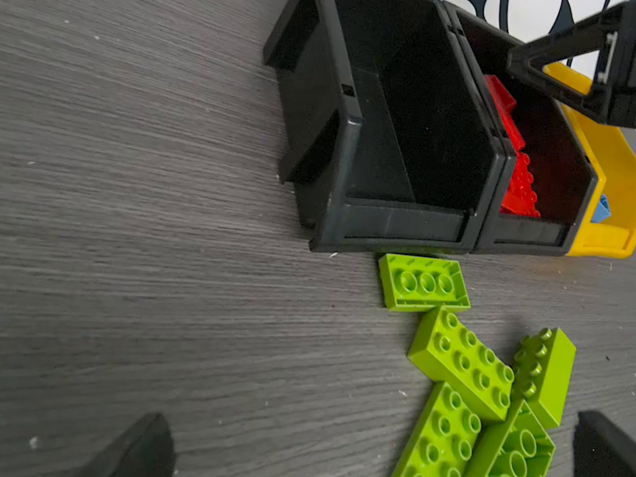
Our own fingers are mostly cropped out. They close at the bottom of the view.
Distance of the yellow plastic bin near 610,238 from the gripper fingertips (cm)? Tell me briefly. Something like 38.4 cm.
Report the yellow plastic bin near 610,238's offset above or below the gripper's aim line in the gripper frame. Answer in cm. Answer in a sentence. Move the gripper 11.9 cm down.
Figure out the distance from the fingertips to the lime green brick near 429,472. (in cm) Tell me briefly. 14.4 cm, roughly.
